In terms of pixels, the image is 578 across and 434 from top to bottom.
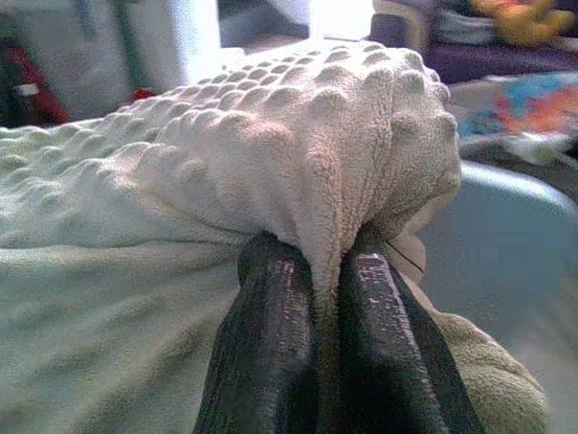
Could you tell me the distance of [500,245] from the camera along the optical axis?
244 millimetres

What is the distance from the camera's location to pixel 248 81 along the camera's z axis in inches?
5.89

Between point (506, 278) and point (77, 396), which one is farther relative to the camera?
point (506, 278)

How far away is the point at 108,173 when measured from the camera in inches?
4.86

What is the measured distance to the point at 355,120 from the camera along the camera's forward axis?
9.6 cm

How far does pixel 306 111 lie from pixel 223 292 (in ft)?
0.169

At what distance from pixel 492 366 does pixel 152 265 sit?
8.3 cm

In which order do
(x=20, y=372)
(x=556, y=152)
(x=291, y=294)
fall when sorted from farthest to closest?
(x=556, y=152), (x=20, y=372), (x=291, y=294)

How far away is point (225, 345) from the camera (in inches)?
2.50

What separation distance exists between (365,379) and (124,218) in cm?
8.2

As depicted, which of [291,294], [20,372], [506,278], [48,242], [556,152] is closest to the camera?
[291,294]

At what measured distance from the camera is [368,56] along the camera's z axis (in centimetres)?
14.2

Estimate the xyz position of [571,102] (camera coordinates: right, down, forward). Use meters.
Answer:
(0.787, -0.317, 1.095)

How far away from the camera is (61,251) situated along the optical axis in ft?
0.357

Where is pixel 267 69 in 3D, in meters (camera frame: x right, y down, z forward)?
(-0.009, -0.061, 0.161)

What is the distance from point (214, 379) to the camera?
0.061 metres

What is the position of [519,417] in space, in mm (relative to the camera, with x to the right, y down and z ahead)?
(41, 35, 70)

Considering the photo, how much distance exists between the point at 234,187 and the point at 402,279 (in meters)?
0.044

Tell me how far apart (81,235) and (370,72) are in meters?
0.098

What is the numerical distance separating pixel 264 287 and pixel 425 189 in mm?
57

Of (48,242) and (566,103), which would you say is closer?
(48,242)

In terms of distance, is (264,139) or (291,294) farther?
(264,139)

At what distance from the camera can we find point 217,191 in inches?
3.83
